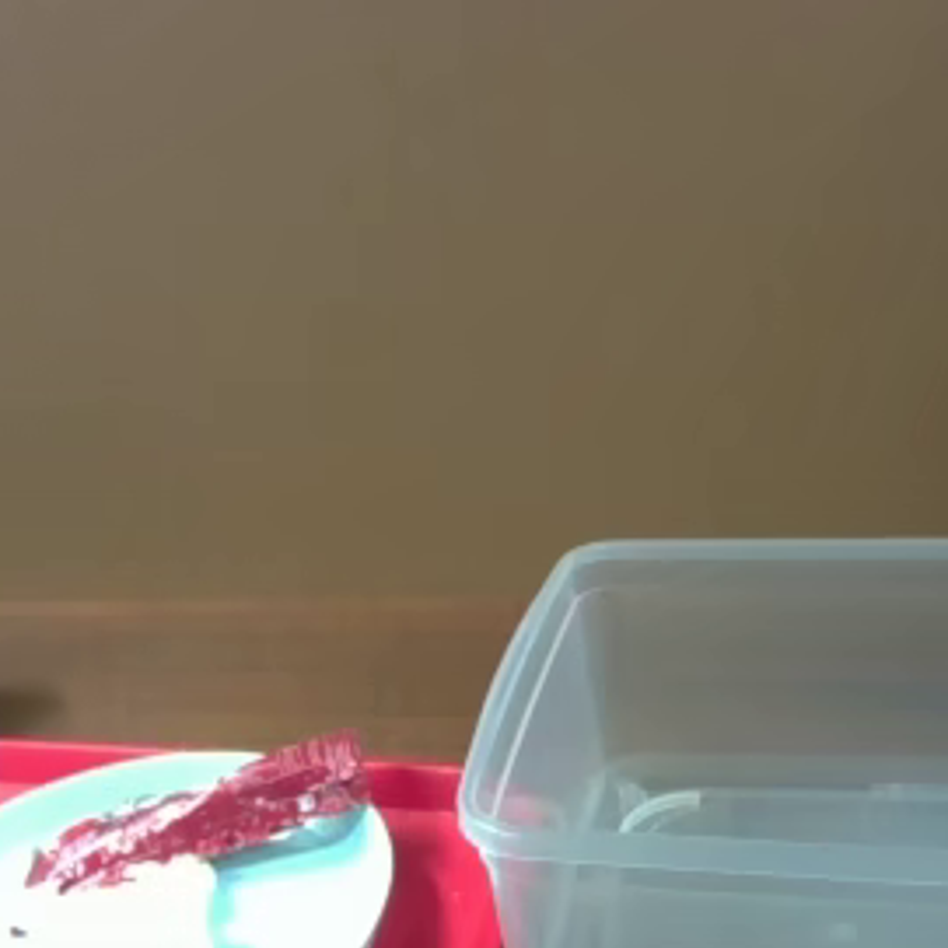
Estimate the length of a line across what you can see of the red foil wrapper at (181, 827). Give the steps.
Actual size ≈ 13.5 cm
Edges: (26, 882), (362, 764)
Size in the image = sqrt((362 - 26)^2 + (882 - 764)^2) = 356 px
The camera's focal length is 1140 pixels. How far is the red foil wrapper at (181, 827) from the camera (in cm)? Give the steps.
Distance from the camera = focal length * actual size / size in the image = 1140 * 13.5 / 356 = 43.2 cm
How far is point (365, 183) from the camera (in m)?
0.566
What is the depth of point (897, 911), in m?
0.248
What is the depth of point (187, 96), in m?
0.560
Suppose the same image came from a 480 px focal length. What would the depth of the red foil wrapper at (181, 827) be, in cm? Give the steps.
Distance from the camera = focal length * actual size / size in the image = 480 * 13.5 / 356 = 18.2 cm
